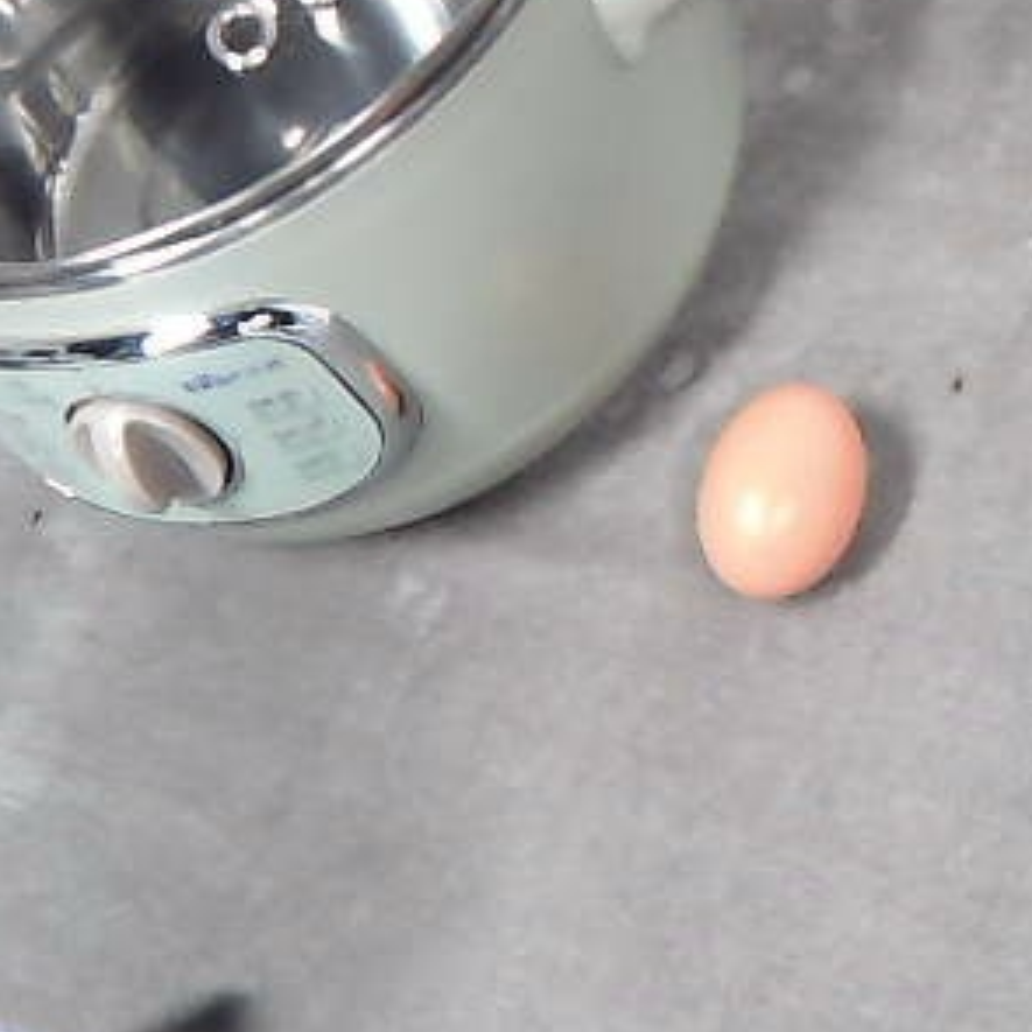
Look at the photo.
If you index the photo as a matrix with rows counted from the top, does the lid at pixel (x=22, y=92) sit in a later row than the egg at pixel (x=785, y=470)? No.
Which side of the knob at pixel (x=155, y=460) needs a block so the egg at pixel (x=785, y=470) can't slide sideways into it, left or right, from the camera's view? Right.
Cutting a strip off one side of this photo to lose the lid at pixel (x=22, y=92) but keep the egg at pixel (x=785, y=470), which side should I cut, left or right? Left.
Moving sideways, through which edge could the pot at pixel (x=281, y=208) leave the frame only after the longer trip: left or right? Right.
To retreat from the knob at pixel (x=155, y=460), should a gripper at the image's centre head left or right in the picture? Right.
